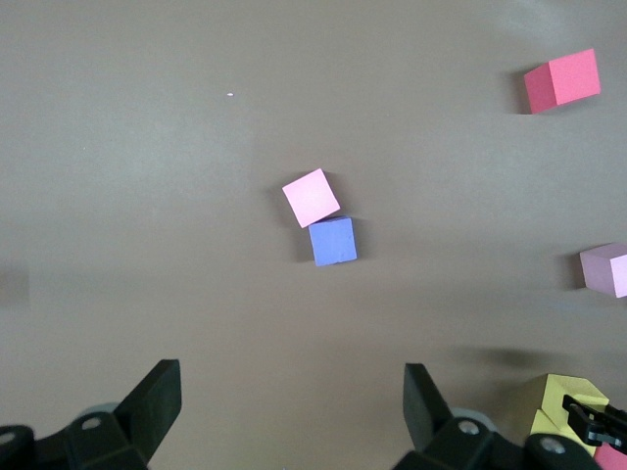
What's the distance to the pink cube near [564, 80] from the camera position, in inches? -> 19.9 in
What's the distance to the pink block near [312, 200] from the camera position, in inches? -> 20.5 in
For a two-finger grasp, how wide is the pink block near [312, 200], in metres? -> 0.059 m
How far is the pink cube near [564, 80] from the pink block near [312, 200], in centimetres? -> 37.5 cm
